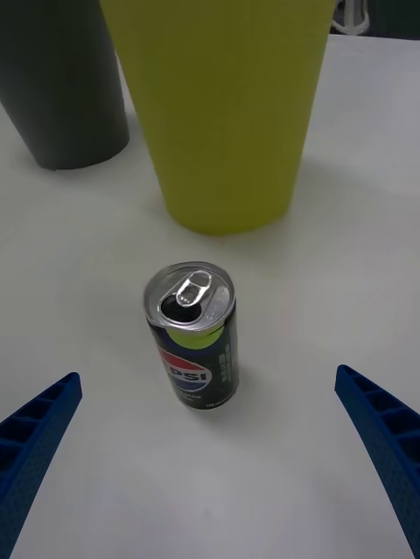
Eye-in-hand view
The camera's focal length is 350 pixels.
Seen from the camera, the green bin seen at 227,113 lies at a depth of 27 centimetres.
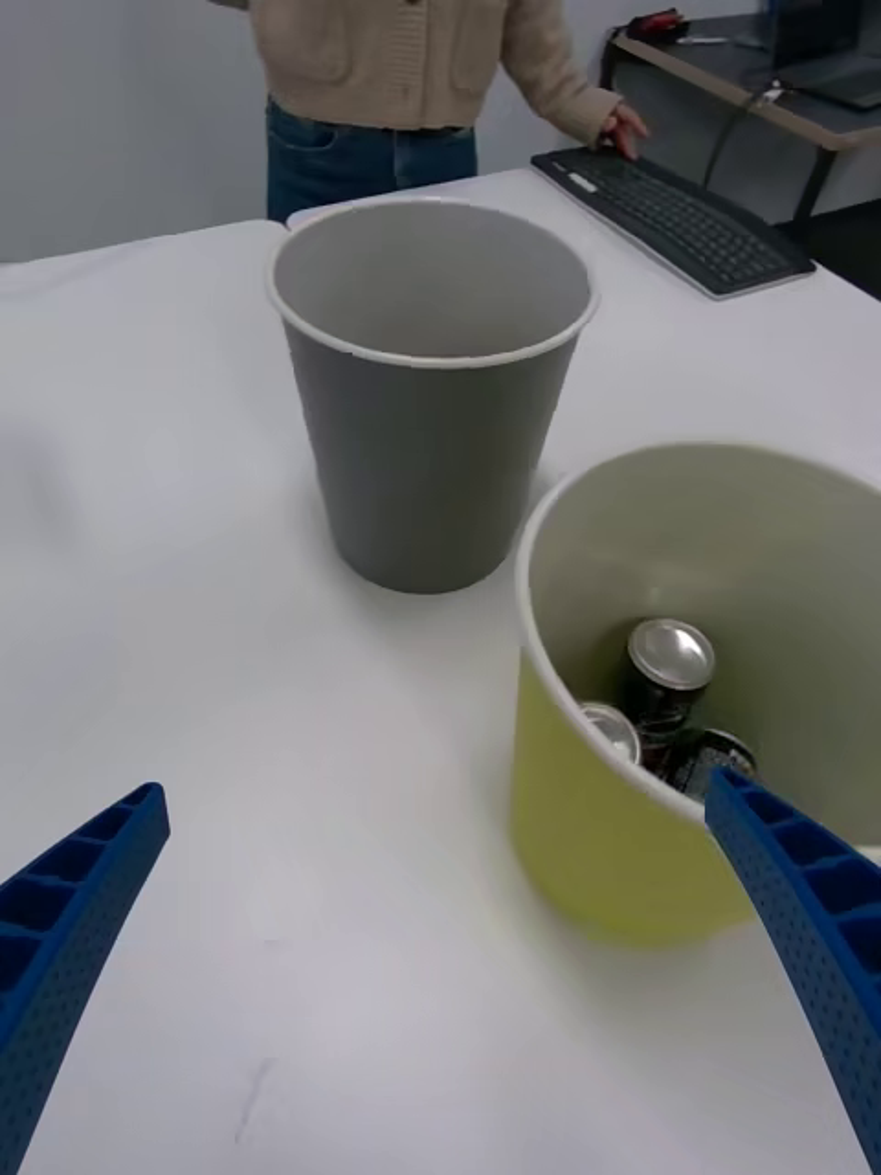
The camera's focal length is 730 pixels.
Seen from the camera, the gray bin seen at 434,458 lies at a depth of 45 centimetres.
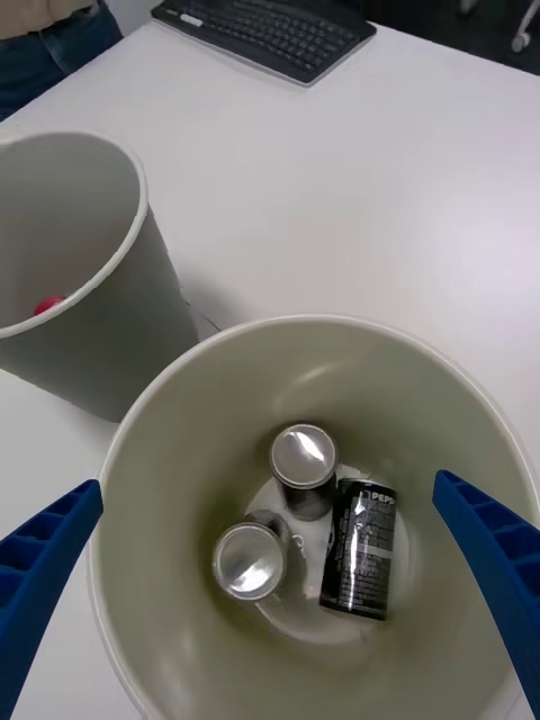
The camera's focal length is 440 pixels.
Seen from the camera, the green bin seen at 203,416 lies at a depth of 29 centimetres.
